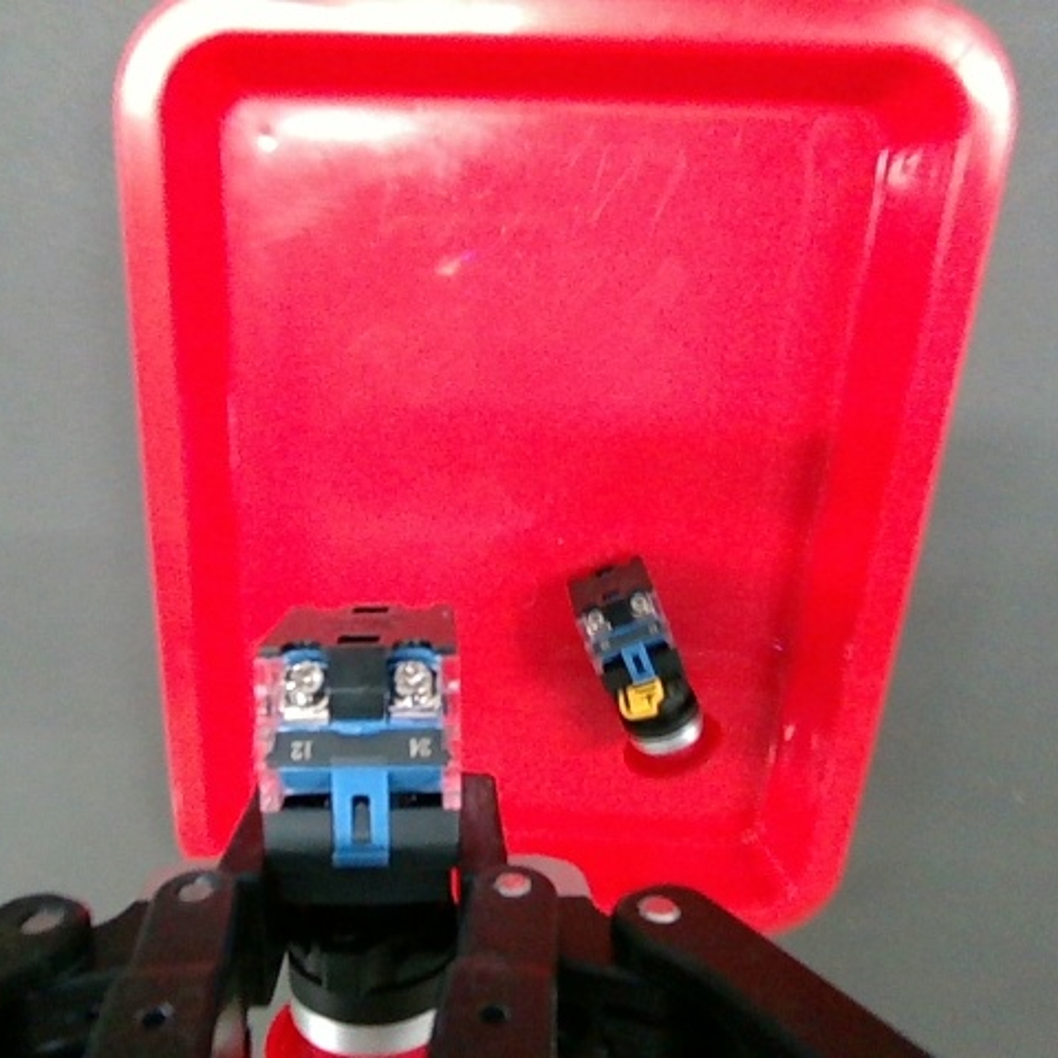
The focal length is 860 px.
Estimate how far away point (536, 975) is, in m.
0.092
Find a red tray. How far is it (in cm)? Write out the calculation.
Pixel: (525, 292)
Opposite edges: (146, 463), (935, 463)
Apparent span = 935 - 146 = 789 px
Actual span: about 26.3 cm
Distance from the camera = focal length * actual span / apparent span = 860 * 26.3 / 789 = 28.7 cm
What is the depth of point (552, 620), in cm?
33.3
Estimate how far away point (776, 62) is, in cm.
25.4
